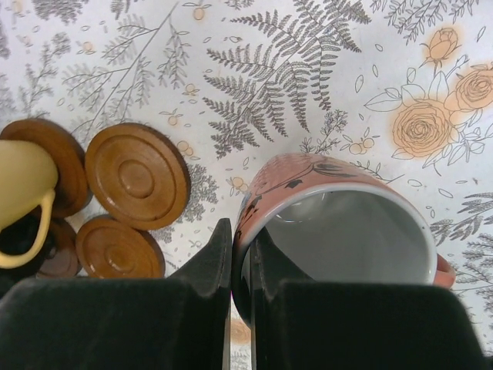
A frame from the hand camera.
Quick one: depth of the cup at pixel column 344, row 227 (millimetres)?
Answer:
about 186 mm
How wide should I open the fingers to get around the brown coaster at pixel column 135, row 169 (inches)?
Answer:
about 4.2 in
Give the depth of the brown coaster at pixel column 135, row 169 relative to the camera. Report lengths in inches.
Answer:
about 11.4 in
